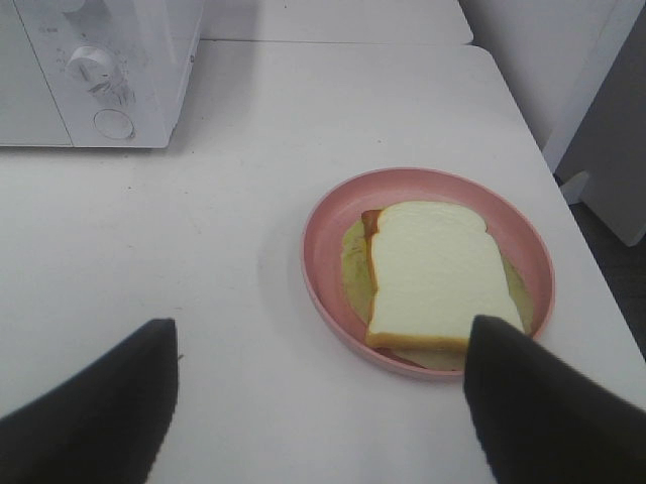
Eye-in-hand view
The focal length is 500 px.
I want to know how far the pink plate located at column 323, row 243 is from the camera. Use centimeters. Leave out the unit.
44.2

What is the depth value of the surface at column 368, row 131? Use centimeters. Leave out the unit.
57.4

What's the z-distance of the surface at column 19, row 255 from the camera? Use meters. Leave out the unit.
0.439

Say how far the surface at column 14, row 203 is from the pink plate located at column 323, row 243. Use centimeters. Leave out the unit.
29.5

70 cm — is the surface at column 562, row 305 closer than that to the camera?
yep

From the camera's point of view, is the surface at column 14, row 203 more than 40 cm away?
yep

